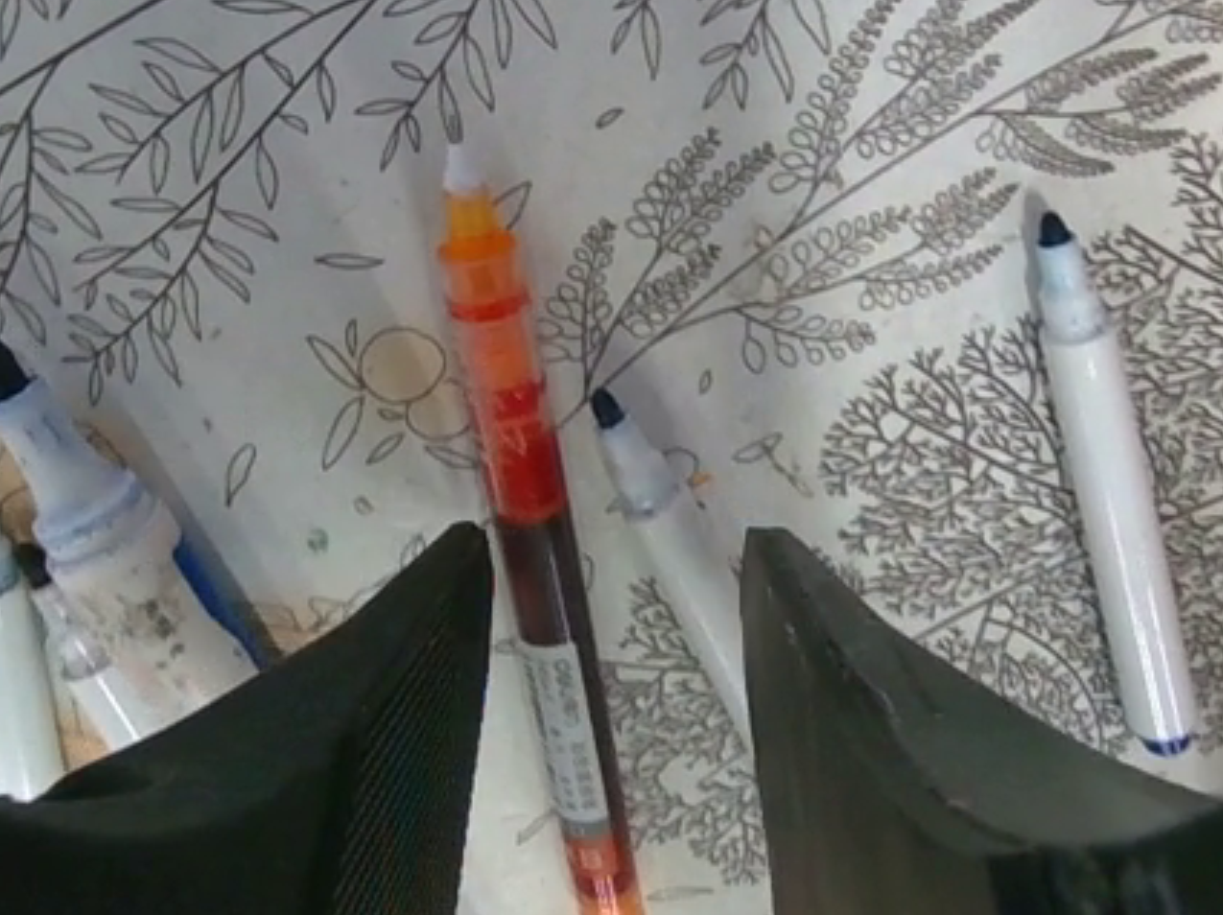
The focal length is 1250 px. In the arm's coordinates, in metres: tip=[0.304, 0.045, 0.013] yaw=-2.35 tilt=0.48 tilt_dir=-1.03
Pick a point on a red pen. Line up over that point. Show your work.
Red pen: pixel (482, 248)
Going straight down, the gripper lands at: (607, 514)
Gap right in the image ≈ -0.014 m
Gap up in the image ≈ 0.038 m
Image right, in the arm's axes = (cos(yaw), sin(yaw)) = (cos(-2.35), sin(-2.35)) = (-0.703, -0.711)
Image up, in the arm's axes = (-sin(yaw), cos(yaw)) = (0.711, -0.703)
Move = gap right × image right + gap up × image up = -0.014 × (-0.703, -0.711) + 0.038 × (0.711, -0.703) = (0.037, -0.017) m
Goal = tip + move = (0.304, 0.045) + (0.037, -0.017) = (0.341, 0.028) m
Distance to move = √(0.037² + (-0.017)²) = 0.041 m
Lined up to begin with (within 0.02 m)? 0.041 ≥ 0.02, so no
